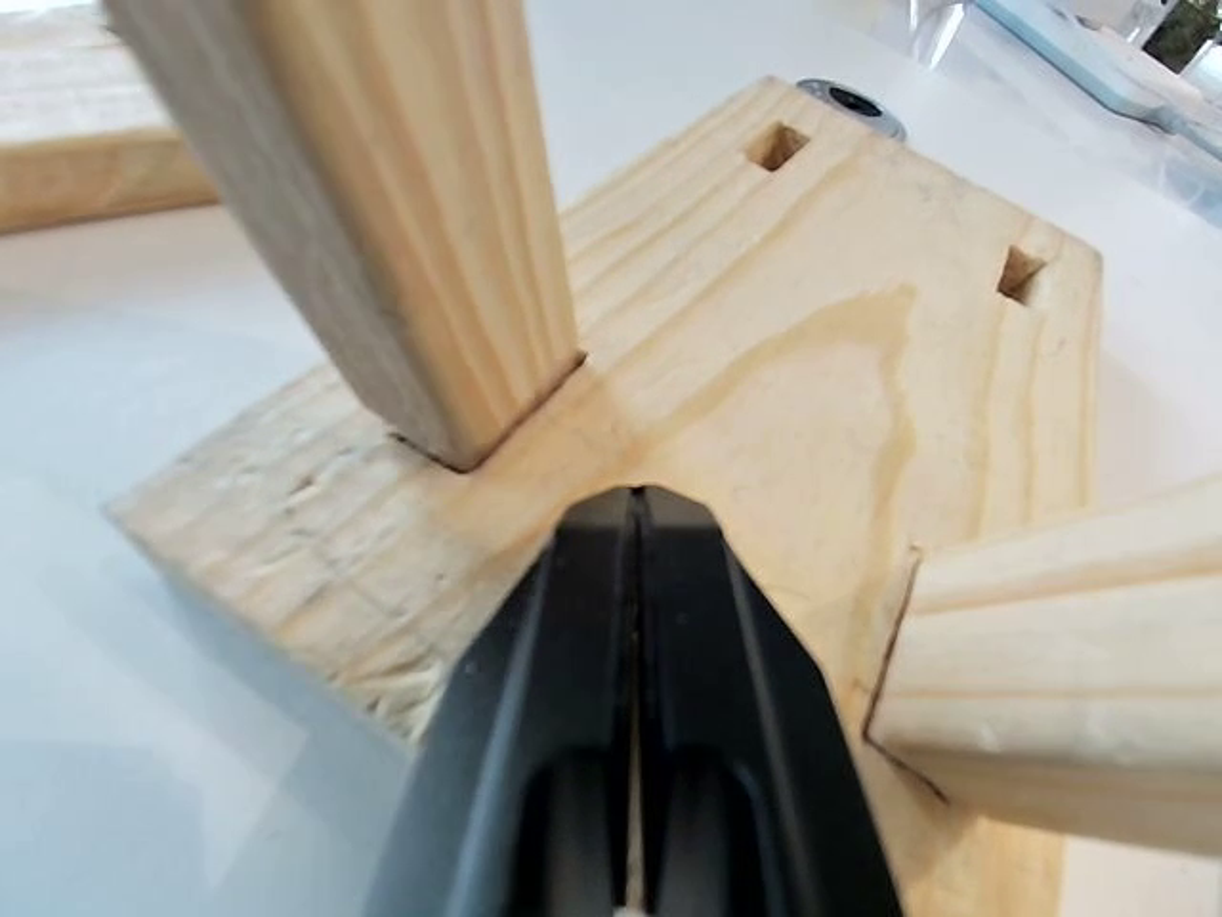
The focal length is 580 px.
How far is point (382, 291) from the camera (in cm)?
7.3
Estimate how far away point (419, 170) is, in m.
0.069
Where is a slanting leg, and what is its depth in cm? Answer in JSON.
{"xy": [367, 134], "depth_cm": 6.2}
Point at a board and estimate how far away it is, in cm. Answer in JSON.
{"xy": [842, 344], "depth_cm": 14.0}
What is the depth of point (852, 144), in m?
0.196
